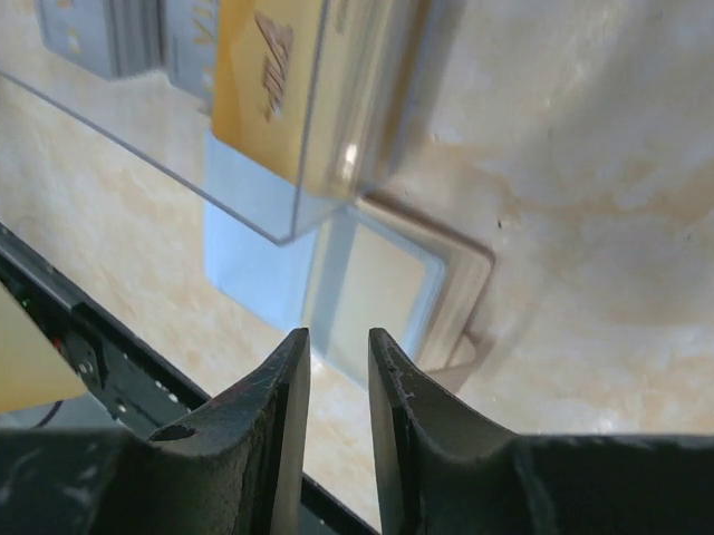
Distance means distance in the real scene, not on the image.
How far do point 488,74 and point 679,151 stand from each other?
2.39 inches

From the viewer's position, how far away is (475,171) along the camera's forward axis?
17.3cm

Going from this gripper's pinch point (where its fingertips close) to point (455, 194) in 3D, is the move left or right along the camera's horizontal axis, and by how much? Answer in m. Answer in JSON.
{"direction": "right", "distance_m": 0.043}

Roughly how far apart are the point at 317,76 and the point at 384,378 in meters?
0.097

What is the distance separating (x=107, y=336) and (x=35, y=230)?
117mm

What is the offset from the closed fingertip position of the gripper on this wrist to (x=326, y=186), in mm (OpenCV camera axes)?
(-6, -51, 27)

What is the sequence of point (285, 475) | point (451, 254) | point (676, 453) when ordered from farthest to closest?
1. point (451, 254)
2. point (285, 475)
3. point (676, 453)

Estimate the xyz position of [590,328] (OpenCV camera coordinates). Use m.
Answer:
(0.084, 0.022, 0.174)

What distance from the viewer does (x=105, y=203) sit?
334 mm

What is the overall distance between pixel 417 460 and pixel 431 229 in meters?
0.141

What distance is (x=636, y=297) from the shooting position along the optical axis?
0.527ft

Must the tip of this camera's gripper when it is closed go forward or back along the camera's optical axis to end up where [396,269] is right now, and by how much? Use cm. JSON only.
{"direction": "forward", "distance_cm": 5.5}

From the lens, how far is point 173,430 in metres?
0.073

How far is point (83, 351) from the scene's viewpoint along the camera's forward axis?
18.17 inches

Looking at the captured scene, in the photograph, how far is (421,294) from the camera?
204 millimetres

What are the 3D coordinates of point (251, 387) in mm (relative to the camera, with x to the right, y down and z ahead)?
(-21, 24, 95)

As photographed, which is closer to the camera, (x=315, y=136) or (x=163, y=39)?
(x=315, y=136)

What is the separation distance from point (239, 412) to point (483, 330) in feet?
0.456

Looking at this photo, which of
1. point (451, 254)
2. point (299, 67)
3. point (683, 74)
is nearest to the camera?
point (683, 74)

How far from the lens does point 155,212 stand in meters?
0.303

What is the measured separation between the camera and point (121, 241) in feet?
1.134

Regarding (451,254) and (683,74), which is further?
(451,254)

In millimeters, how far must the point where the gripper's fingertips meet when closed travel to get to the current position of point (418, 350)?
83

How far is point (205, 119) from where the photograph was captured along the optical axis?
24.0 cm

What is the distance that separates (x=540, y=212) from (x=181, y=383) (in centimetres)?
34.1

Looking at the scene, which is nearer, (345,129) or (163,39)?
(345,129)

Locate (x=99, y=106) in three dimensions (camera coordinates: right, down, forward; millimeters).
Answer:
(-155, -97, 287)
